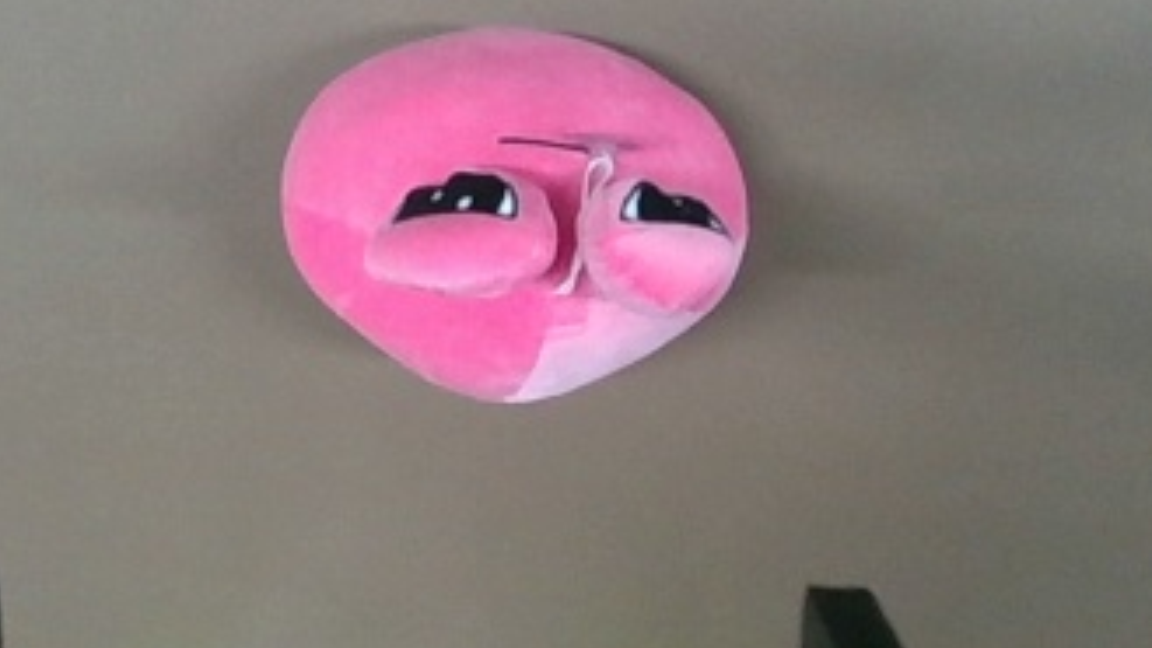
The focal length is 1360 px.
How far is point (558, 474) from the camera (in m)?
0.65
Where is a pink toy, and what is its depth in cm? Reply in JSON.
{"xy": [512, 204], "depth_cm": 44.2}
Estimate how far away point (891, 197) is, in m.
0.60
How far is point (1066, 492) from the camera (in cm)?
63.4
